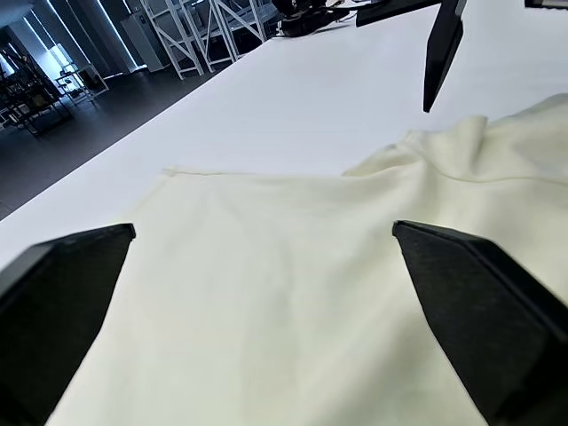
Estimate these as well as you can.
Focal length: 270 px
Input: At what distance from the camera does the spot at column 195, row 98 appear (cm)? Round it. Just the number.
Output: 57
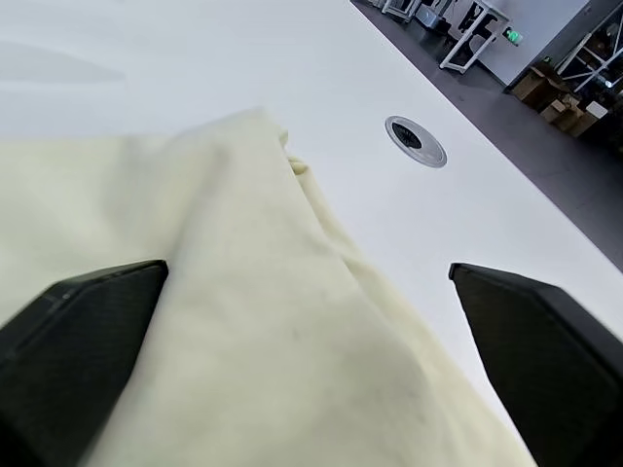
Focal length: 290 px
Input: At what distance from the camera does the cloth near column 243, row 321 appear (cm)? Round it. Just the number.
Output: 9
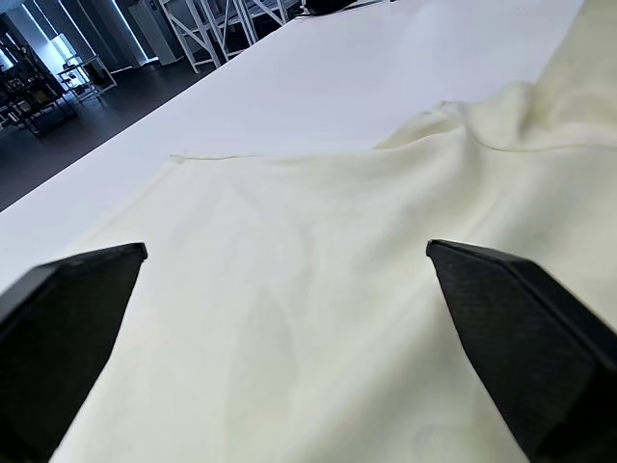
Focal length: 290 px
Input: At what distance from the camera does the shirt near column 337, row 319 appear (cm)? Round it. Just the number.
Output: 14
